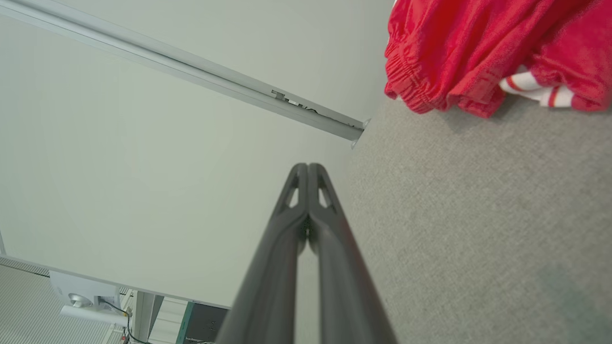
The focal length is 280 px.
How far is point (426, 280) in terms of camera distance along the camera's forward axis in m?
0.208

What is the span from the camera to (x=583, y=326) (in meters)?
0.118

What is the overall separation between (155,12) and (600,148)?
75.1 centimetres

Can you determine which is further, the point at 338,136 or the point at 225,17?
the point at 338,136

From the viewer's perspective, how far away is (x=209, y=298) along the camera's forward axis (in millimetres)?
1296

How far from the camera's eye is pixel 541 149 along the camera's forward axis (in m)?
0.155

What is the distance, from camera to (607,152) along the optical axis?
0.125m

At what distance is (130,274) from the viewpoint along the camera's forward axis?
116.9 centimetres

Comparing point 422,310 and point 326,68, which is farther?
point 326,68

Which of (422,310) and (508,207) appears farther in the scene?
(422,310)

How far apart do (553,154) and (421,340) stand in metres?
0.148

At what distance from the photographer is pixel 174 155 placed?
32.50 inches

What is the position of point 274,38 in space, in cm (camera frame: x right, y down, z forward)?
(-7.4, -30.8, 63.1)

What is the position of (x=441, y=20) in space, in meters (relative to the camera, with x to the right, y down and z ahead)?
(0.092, -0.103, 0.180)

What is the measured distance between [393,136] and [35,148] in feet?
3.359

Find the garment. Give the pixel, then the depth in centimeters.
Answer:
[494, 29], 15.7 centimeters

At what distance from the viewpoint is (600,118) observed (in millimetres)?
130

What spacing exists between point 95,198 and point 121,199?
85mm
